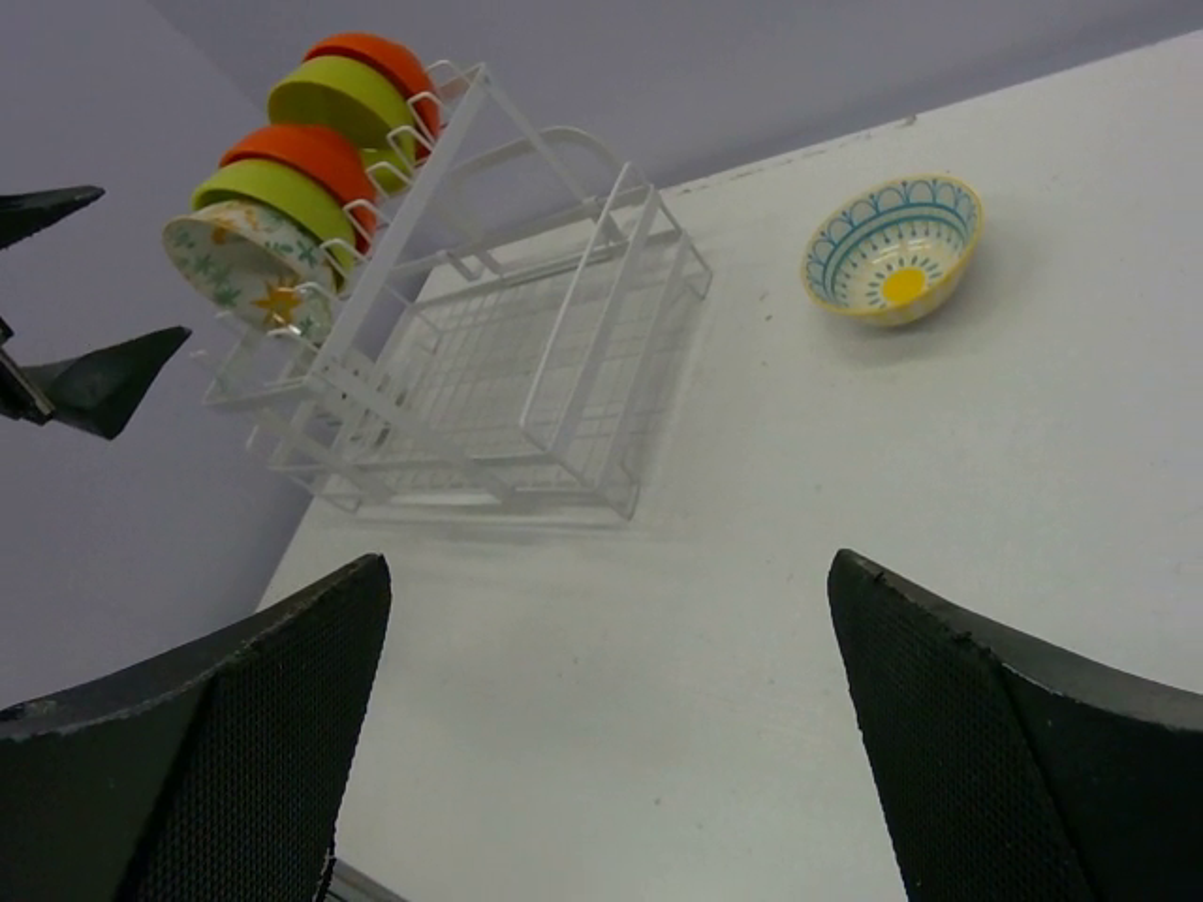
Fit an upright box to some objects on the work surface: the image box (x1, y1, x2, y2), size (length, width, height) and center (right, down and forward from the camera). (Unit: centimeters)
- blue patterned bowl: [803, 175, 983, 327], [11.5, 11.5, 4.7], [21.1, -13.1, 51.7] cm

